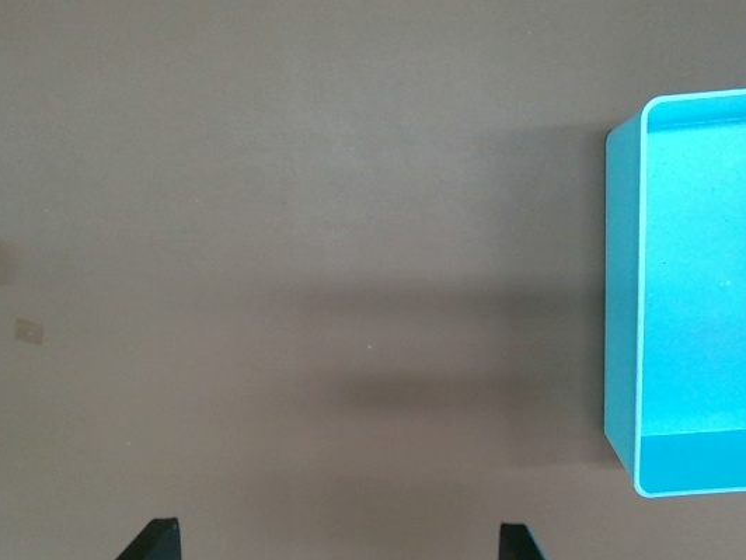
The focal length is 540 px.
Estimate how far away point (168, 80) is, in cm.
49.7
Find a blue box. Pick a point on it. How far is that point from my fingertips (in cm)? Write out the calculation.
Where the fingertips would meet: pixel (345, 536), depth ~ 16.4 cm
Blue box: pixel (715, 239), depth ~ 50.7 cm
Forward = object depth - fingertip depth = 50.7 - 16.4 = 34.3 cm
Right of the fingertips ~ 32.7 cm
Down from the fingertips ~ -15.4 cm
Distance = sqrt(forward**2 + right**2 + down**2) = sqrt(34.3**2 + 32.7**2 + (-15.4)**2) = 49.8 cm
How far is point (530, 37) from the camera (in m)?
0.478
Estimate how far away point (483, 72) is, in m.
0.486
